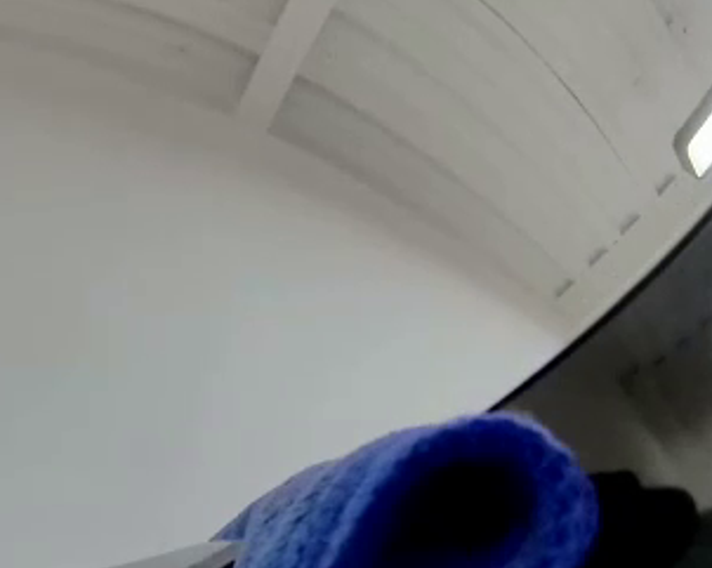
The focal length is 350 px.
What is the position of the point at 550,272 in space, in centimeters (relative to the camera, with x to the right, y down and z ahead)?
(100.4, -8.5, 182.0)

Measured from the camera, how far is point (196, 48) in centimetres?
98.1

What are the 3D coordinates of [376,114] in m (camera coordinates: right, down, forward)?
(0.082, -0.597, 1.255)

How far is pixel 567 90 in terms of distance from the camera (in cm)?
128.3

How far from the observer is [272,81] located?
1.074 m

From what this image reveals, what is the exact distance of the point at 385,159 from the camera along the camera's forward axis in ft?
4.467

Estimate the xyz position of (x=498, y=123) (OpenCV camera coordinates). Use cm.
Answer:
(54.4, -61.0, 133.7)

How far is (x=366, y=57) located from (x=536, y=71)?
621 millimetres

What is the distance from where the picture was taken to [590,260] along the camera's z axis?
181.3 cm

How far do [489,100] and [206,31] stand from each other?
0.973 m

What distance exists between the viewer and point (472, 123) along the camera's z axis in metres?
1.326

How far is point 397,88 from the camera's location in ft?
3.983

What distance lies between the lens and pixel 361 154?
133.5 cm

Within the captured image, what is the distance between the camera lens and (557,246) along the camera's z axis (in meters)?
1.725
